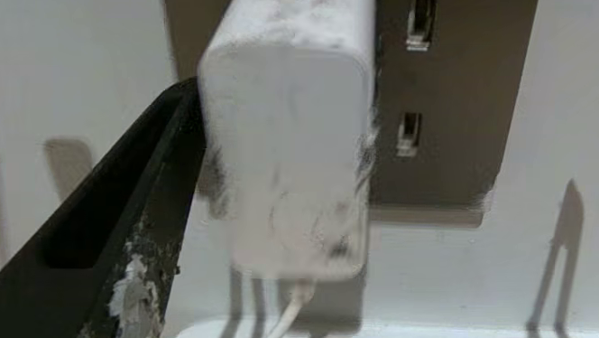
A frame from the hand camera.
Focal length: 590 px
the white adapter seen at (290, 113) camera depth: 0.102 m
the grey wall socket seen at (472, 57) distance from viewpoint: 0.144 m
the spot at (515, 115) distance from lens: 0.161 m
the spot at (338, 15) camera distance: 0.103 m
sensor-to-spot at (367, 305) distance: 0.215 m
the spot at (523, 336) camera depth: 0.219 m
